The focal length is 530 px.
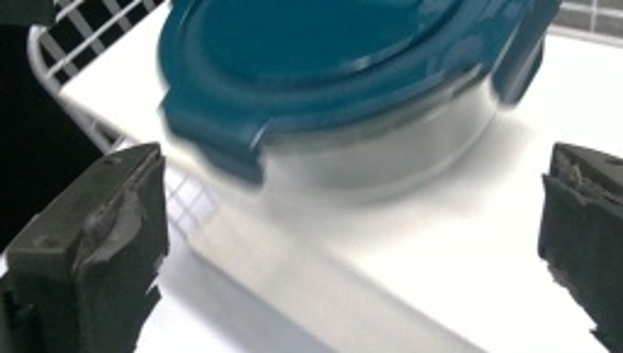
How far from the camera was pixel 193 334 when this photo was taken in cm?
44.4

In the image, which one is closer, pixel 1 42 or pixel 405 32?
pixel 405 32

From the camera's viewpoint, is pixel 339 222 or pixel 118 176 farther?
pixel 339 222

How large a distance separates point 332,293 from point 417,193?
8.50 inches

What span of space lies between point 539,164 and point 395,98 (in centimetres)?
8.2

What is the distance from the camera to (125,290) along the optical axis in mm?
81

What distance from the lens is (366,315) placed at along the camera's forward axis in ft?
1.287

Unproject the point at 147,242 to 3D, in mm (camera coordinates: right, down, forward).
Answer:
(-27, 11, 88)

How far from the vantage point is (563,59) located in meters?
0.237

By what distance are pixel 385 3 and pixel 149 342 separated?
0.371m

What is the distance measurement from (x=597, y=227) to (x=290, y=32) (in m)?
0.135

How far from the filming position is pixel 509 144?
0.216 m

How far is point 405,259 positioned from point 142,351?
0.326 m

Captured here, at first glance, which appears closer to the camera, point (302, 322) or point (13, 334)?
point (13, 334)

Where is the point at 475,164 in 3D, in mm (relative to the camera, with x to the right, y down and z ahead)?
(66, -5, 214)

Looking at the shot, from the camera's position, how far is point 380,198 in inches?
8.47

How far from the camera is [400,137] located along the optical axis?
18.2cm

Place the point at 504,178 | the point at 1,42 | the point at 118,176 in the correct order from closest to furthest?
the point at 118,176 → the point at 504,178 → the point at 1,42

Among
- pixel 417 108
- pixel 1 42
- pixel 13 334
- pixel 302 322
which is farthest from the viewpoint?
pixel 1 42

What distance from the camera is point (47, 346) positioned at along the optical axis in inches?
2.80

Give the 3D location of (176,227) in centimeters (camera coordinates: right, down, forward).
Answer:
(-13.2, 4.9, 52.0)

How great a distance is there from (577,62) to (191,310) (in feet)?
1.168

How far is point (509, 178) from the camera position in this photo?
20.6 cm
